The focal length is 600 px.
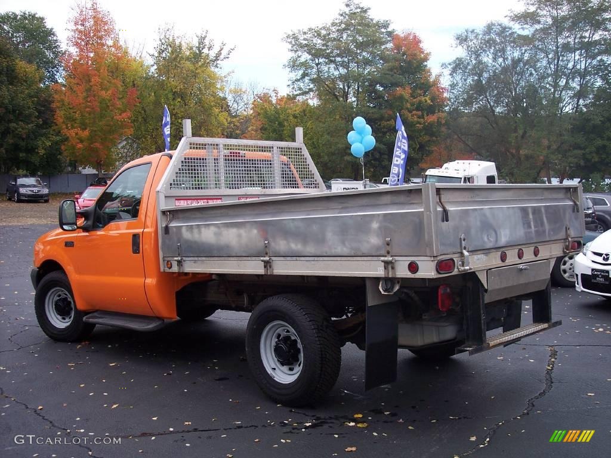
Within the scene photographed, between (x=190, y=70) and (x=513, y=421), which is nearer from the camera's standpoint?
(x=513, y=421)

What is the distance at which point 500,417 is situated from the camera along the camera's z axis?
15.3 ft

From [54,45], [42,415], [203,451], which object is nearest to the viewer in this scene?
[203,451]

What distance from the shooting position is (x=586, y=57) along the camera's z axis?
3866 cm

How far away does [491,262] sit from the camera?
14.7 ft

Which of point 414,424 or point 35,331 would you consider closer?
point 414,424

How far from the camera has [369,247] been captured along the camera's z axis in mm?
4246

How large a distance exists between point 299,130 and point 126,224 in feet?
8.57

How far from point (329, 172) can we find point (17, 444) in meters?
38.7

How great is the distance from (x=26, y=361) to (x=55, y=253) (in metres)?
1.35

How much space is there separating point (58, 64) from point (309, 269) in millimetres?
68436

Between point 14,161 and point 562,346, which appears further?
point 14,161

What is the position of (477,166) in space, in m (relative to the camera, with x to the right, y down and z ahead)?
(6.58, -2.42, 23.11)

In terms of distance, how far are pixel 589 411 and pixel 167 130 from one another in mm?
16203

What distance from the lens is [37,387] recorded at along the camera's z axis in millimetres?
5645

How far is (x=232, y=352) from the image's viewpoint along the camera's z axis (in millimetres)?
6820

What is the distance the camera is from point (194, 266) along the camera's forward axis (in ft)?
18.2

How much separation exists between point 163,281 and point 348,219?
96.7 inches

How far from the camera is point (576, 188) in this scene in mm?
5574

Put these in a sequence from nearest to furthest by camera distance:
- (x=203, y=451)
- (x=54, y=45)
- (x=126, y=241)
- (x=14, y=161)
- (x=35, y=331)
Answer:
(x=203, y=451) → (x=126, y=241) → (x=35, y=331) → (x=14, y=161) → (x=54, y=45)

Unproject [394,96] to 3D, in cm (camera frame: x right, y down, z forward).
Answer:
(554, -825, 3741)

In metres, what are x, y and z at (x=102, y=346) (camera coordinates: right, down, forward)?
(-2.41, 1.40, 7.16)

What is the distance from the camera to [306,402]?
192 inches
